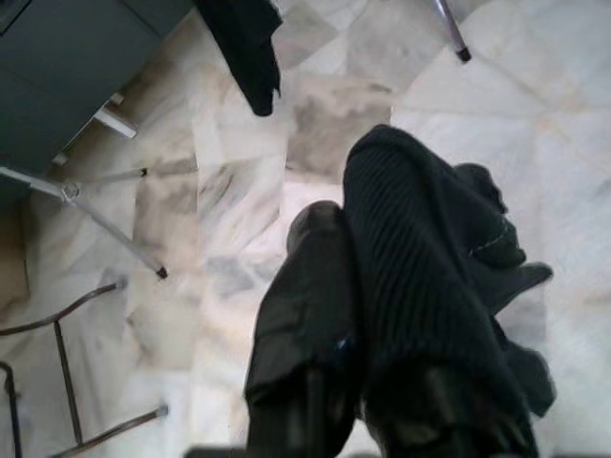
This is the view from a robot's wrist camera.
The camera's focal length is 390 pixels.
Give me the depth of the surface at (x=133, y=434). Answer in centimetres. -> Roughly 107.1cm.
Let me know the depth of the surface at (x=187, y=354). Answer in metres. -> Roughly 1.064m.
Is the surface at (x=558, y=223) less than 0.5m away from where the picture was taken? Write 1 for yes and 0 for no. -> 0
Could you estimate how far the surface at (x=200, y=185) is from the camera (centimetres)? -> Roughly 124.1cm.
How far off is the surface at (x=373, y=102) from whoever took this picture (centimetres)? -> Roughly 102.9cm.
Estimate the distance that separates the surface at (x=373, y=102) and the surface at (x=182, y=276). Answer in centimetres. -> Roughly 74.2cm.
